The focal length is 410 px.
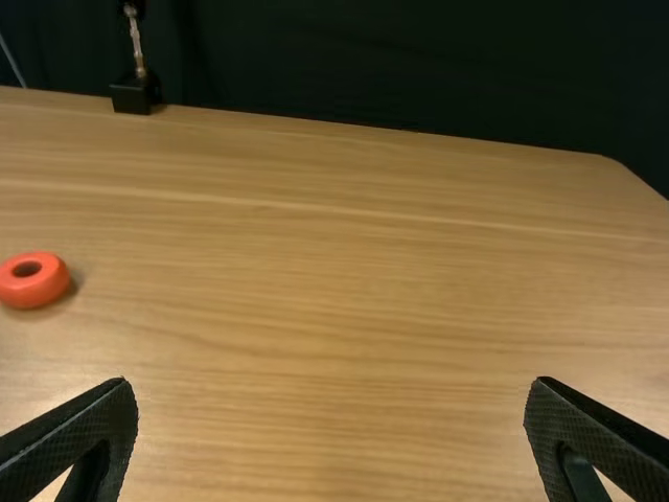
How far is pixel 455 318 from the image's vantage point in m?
0.311

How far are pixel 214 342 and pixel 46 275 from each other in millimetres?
122

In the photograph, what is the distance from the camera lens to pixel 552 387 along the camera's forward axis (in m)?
0.084

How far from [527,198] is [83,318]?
466mm

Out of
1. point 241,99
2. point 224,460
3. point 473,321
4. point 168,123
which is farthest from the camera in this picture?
point 241,99

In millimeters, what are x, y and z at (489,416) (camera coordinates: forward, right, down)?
(248, 100, 101)

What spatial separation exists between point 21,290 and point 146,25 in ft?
1.676

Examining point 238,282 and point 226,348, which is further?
point 238,282

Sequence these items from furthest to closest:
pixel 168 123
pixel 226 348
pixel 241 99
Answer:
pixel 241 99
pixel 168 123
pixel 226 348

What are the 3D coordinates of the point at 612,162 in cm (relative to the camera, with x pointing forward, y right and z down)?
(60.7, 43.0, -13.6)

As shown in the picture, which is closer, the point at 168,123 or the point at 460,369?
the point at 460,369

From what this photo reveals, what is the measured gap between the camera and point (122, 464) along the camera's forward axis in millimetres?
90

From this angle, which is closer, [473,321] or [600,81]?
[473,321]

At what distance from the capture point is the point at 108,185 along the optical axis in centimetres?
39.4

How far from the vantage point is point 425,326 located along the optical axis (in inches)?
11.81

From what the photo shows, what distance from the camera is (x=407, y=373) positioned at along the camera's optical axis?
26.6cm

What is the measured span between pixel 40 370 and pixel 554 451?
0.870ft

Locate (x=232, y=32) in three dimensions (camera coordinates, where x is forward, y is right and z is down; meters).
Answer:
(0.605, -0.143, -0.330)

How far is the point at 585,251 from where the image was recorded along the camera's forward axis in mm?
406

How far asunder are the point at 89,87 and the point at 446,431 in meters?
0.723

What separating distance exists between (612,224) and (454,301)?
0.269 metres

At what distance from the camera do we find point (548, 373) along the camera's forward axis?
11.01 inches

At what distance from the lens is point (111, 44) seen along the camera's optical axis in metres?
0.611
